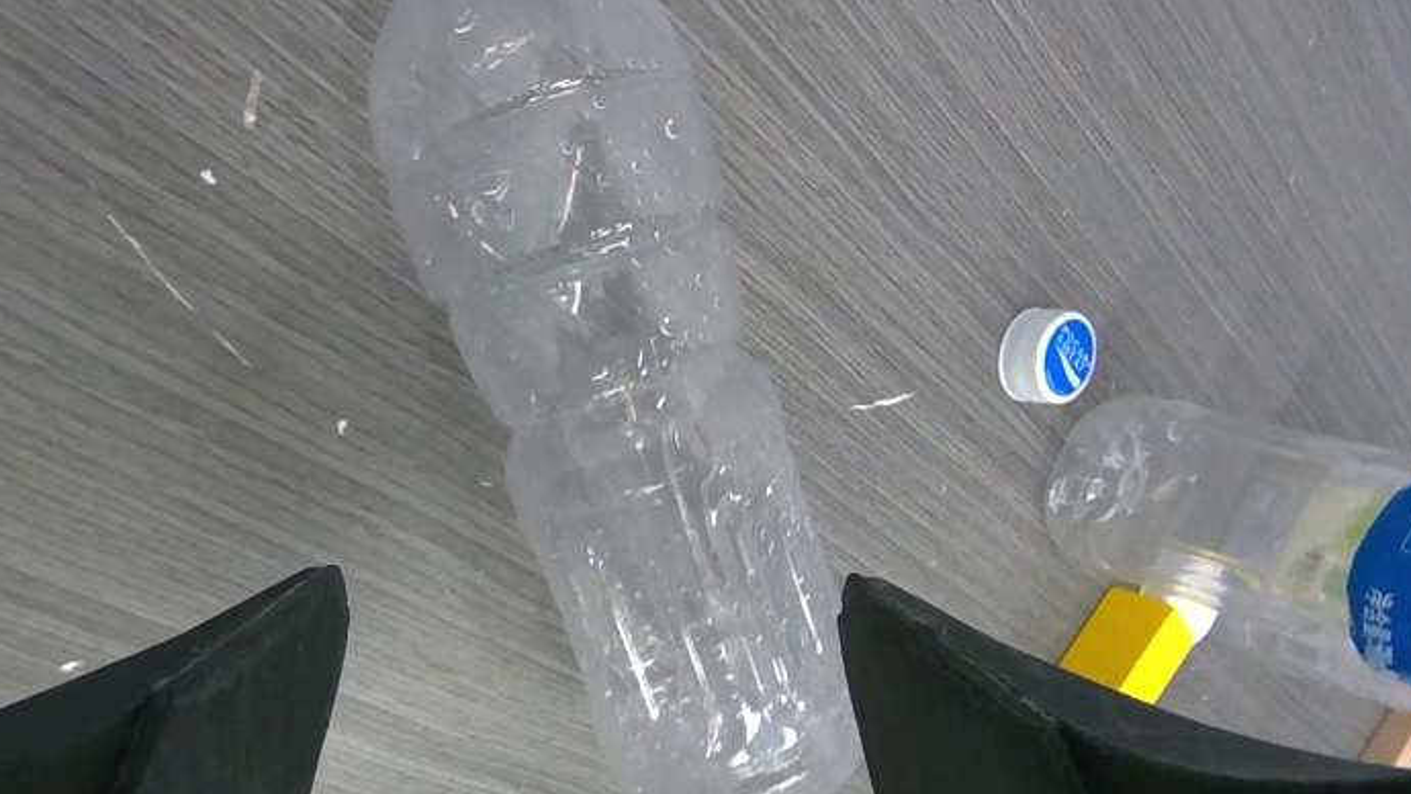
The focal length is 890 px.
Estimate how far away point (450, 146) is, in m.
0.148
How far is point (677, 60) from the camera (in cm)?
15.9
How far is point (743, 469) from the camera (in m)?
0.165
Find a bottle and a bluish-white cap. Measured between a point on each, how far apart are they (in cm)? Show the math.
Bottle: pixel (1289, 528), depth ≈ 24.0 cm
Bluish-white cap: pixel (1048, 359), depth ≈ 27.6 cm
Offset across the image ≈ 7.1 cm
Depth offset = 27.6 − 24.0 = 3.6 cm
Straight-line distance = √(offset across the image² + depth offset²) = √(7.1² + 3.6²) = 8.0 cm
